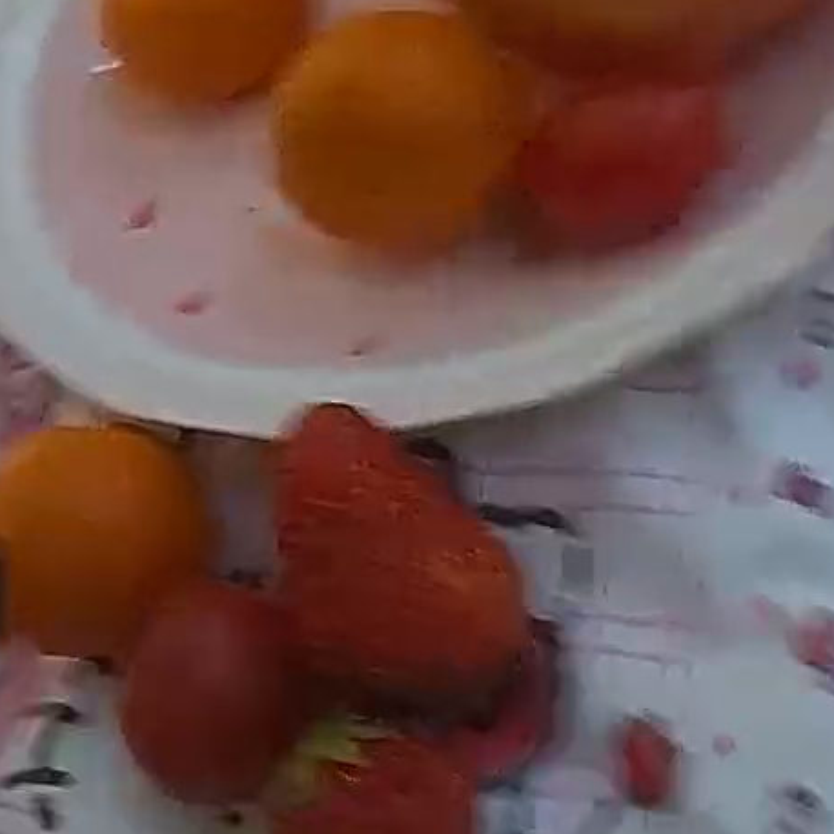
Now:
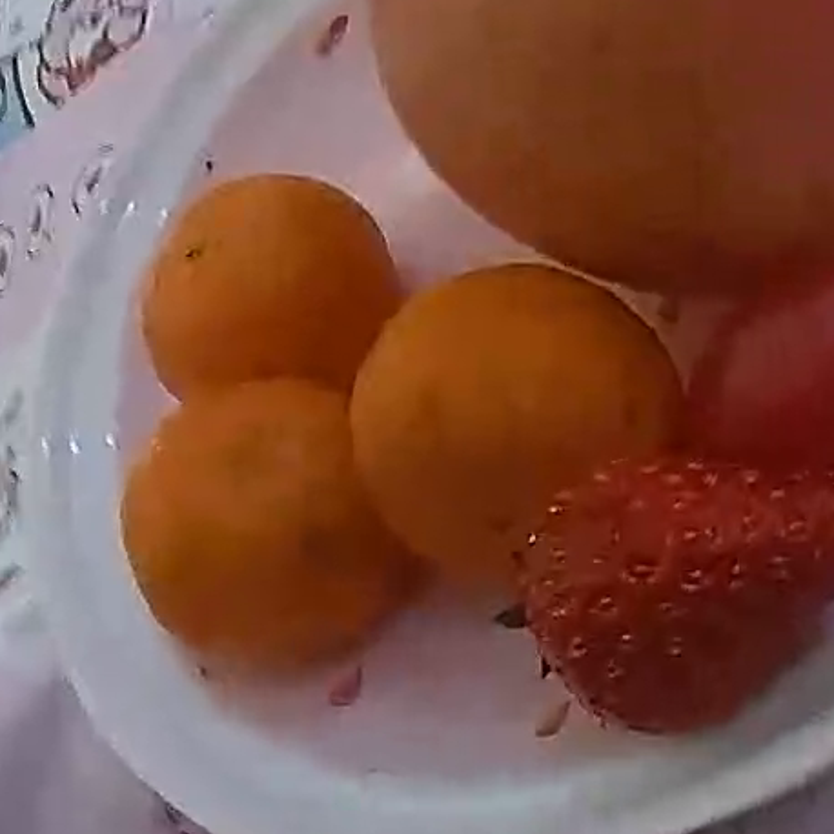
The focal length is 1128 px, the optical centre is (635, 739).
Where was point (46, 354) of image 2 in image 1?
out of view
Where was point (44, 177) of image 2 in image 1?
out of view
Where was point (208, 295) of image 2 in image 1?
out of view
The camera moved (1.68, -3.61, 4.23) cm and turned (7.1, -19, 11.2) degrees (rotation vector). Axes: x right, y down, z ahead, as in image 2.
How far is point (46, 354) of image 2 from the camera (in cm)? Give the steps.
In image 1: out of view, so can't triangulate
Depth by eye ≈ 19.0 cm
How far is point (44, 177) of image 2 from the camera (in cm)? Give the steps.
In image 1: out of view, so can't triangulate
Depth by eye ≈ 22.3 cm
